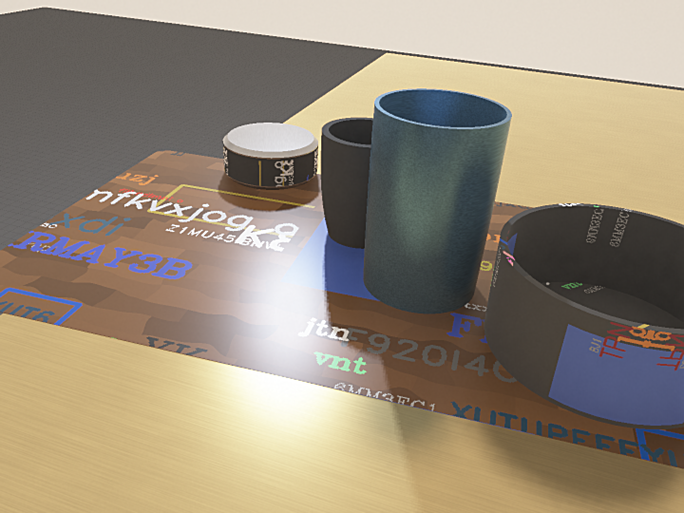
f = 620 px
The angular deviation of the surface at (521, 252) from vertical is 1 deg.
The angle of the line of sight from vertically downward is 60 deg.
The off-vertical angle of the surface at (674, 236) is 1 deg.
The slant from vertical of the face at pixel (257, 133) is 90 deg.
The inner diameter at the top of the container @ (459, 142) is 74 mm.
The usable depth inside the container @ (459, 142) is 117 mm.
